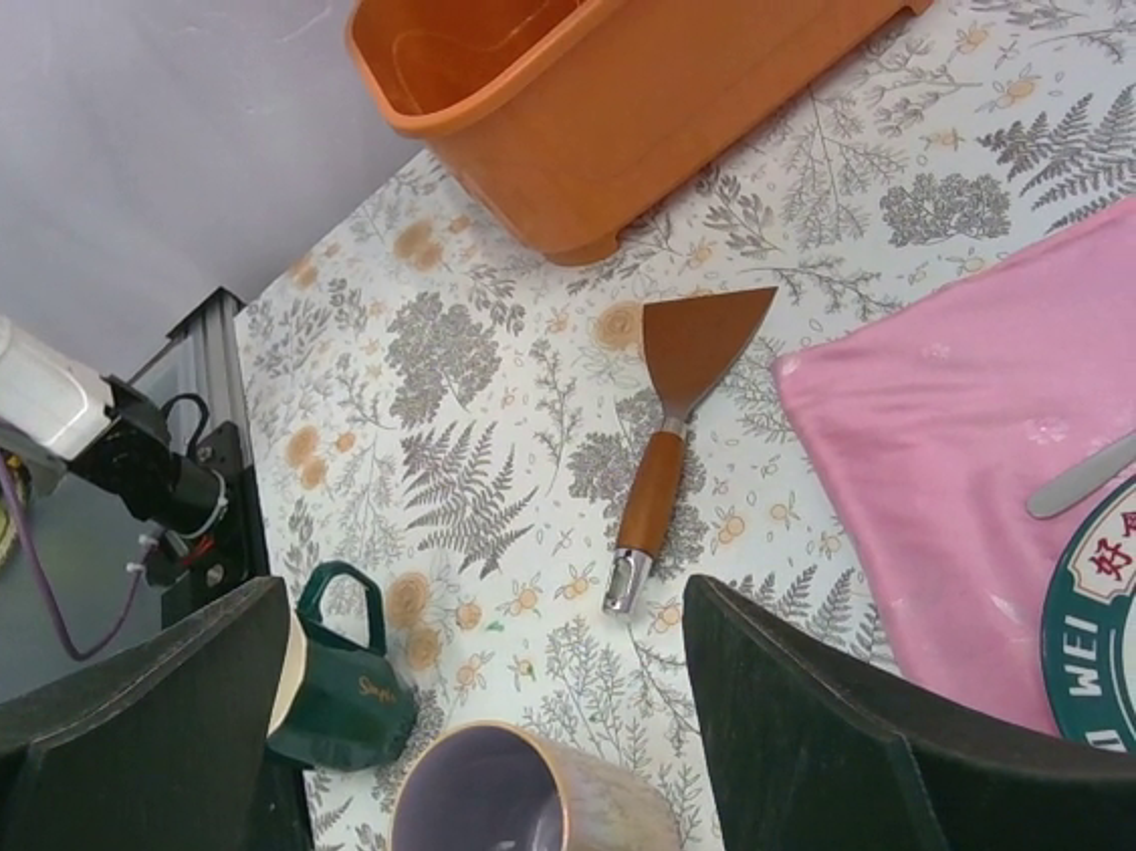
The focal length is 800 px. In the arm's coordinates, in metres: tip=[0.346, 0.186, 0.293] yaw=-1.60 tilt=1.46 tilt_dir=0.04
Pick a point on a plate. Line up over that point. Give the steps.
Plate: pixel (1088, 624)
Going straight down, the gripper lands at: (822, 821)
Offset right in the picture ≈ 0.118 m
Offset up in the picture ≈ 0.059 m
Picture right, in the arm's axes = (cos(yaw), sin(yaw)) = (cos(-1.60), sin(-1.60)) = (-0.029, -1.000)
Picture up, in the arm's axes = (-sin(yaw), cos(yaw)) = (1.000, -0.029)
Move = offset right * picture right + offset up * picture up = 0.118 * (-0.029, -1.000) + 0.059 * (1.000, -0.029) = (0.056, -0.120) m
Target = tip + move = (0.346, 0.186) + (0.056, -0.120) = (0.402, 0.066) m
Length of the move = sqrt(0.056^2 + (-0.120)^2) = 0.132 m
Lined up before moving (within 0.02 m)? 0.132 >= 0.02, so no
